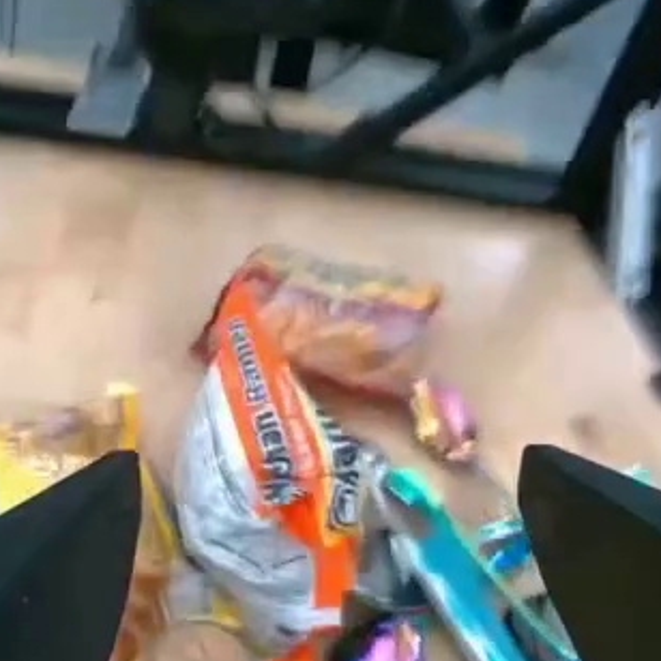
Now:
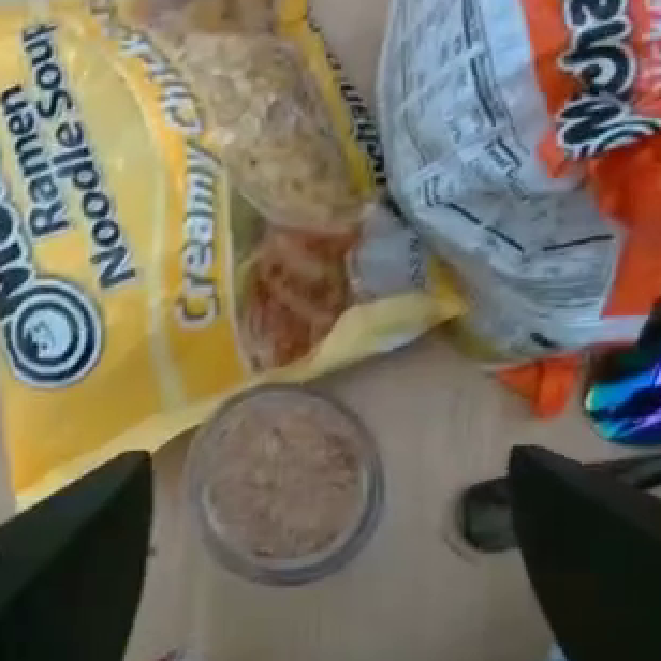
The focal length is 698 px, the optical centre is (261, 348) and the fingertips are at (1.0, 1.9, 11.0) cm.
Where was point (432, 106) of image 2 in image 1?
[201, 487]
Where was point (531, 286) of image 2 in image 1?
[267, 589]
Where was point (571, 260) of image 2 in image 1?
[287, 571]
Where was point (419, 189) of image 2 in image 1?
[199, 534]
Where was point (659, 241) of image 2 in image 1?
[328, 556]
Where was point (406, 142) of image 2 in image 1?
[190, 507]
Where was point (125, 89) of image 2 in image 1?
[24, 486]
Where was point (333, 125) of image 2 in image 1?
[152, 508]
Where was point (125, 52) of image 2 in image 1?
[26, 465]
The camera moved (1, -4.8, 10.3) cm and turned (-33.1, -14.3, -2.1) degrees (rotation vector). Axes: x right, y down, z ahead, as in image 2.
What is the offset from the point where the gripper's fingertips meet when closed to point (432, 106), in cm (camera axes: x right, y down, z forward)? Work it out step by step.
Match in image 1: (201, 487)
Lens distortion: small
Without the rotation = (201, 487) rotated by (33.1, 14.3, 2.1) degrees = (386, 66)
Parallax in x = 386 - 432 = -46 px
Pixels from centre = 386 - 261 = 125 px
Depth = (focal length · move right - pixels from centre · move ahead) / parallax = (698 · 1 - 125 · 10.3) / (-46) = (698 - 1287.5) / (-46) = -589.5 / (-46) = 12.8 cm
Right of the camera = (x - centre x) · depth / focal length = (432 - 261) · 12.8 / 698 = 3.1 cm
Down from the camera = (y - centre y) · depth / focal length = (106 - 348) · 12.8 / 698 = -4.4 cm
From the fingertips = (right, down, depth) - fingertips = (3.1, -4.4, 12.8) - (1.0, 1.9, 11.0) = (2.1, -6.3, 1.8) cm
Between the fingers? no
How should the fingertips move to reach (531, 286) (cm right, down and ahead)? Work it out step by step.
Match in image 1: (267, 589)
Lens distortion: small
Without the rotation = (267, 589) rotated by (33.1, 14.3, 2.1) degrees = (446, 176)
Parallax in y = 176 - 286 = -110 px
Pixels from centre = 176 - 348 = -172 px
Depth = (focal length · move down - pixels from centre · move ahead) / parallax = (698 · (-4.8) - (-172) · 10.3) / (-110) = (-3350.4 - (-1771.6)) / (-110) = -1578.8 / (-110) = 14.4 cm
Right of the camera = (x - centre x) · depth / focal length = (531 - 261) · 14.4 / 698 = 5.6 cm
Down from the camera = (y - centre y) · depth / focal length = (286 - 348) · 14.4 / 698 = -1.3 cm
From the fingertips = (right, down, depth) - fingertips = (5.6, -1.3, 14.4) - (1.0, 1.9, 11.0) = (4.6, -3.2, 3.4) cm
Between the fingers? no
